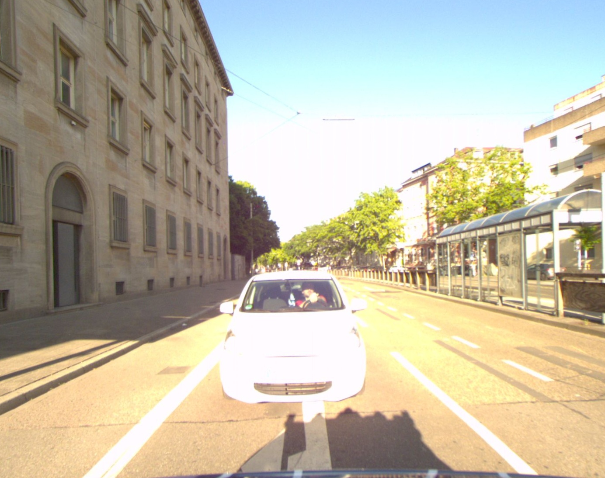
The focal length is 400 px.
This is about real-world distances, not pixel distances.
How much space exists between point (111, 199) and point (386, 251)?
2200 inches

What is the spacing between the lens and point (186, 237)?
2564 centimetres

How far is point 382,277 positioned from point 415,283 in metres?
8.58

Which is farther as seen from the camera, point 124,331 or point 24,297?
point 24,297

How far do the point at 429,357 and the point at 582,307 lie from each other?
4.32 meters

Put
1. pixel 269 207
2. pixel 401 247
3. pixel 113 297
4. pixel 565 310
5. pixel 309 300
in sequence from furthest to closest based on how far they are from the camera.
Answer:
pixel 401 247, pixel 269 207, pixel 113 297, pixel 565 310, pixel 309 300

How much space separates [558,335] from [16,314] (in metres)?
13.0

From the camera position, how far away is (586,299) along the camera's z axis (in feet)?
27.9

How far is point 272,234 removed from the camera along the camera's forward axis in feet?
201

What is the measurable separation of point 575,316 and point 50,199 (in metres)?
15.1

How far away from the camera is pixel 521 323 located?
32.9ft

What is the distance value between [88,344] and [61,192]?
6.77 meters

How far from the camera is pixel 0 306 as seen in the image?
386 inches

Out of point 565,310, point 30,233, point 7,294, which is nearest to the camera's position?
point 565,310

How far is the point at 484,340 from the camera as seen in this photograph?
8176 mm

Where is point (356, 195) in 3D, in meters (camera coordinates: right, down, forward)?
(9.04, -7.06, 68.38)

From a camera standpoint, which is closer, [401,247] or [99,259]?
[99,259]

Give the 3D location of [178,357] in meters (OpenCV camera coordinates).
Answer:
(-2.42, 2.31, 7.52)

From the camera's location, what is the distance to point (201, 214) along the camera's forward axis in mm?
29877

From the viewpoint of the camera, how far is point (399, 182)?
70329 mm

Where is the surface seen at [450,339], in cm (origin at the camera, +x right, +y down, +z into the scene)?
(314, 215, 834)

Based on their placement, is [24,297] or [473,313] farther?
[473,313]

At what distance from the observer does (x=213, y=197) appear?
1337 inches
